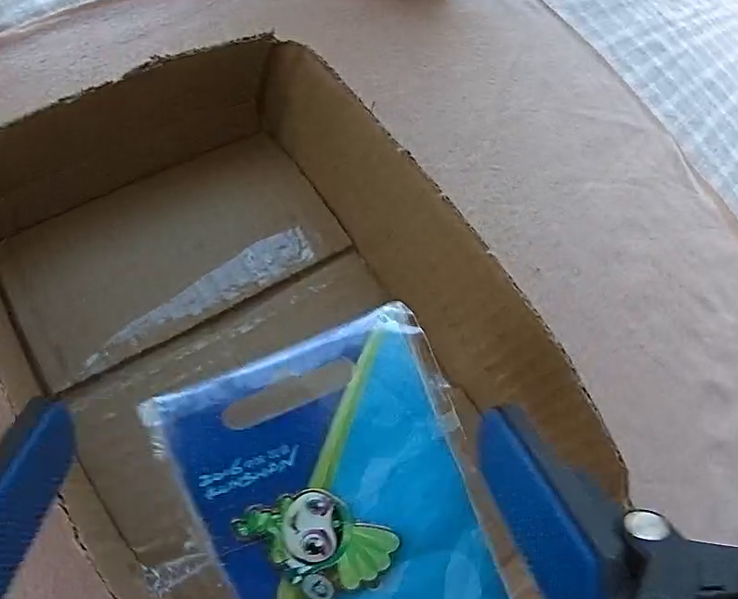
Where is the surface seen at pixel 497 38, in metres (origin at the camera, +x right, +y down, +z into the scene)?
(0.101, -0.189, 0.387)

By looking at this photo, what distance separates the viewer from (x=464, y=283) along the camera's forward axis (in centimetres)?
23.0

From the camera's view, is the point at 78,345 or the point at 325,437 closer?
the point at 325,437

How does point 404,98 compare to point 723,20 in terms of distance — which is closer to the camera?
point 404,98

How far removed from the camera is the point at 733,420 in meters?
0.31

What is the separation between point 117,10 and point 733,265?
464mm

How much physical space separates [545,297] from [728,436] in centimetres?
16.3

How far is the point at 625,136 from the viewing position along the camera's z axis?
38.5 centimetres

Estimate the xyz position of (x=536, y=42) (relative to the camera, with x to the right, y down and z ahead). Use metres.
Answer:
(0.137, -0.194, 0.402)

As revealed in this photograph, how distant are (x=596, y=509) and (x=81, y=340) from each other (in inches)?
7.86

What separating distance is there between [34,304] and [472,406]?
0.635 feet

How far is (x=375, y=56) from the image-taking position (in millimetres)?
337

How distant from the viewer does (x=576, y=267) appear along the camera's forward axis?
315 mm

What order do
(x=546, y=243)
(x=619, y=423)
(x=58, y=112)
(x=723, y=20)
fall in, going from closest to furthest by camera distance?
(x=58, y=112) → (x=619, y=423) → (x=546, y=243) → (x=723, y=20)

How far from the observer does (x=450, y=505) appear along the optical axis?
11.6cm

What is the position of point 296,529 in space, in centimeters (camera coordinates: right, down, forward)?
(-1.3, 4.6, 10.8)

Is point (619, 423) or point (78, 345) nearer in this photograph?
point (78, 345)

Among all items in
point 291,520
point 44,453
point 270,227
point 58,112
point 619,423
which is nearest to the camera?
point 44,453

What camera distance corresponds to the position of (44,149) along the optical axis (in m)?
0.20

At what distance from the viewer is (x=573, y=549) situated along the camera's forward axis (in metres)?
0.08

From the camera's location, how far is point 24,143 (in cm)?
18.5

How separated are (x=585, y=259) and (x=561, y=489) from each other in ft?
0.84

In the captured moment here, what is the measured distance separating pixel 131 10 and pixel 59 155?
15.2cm
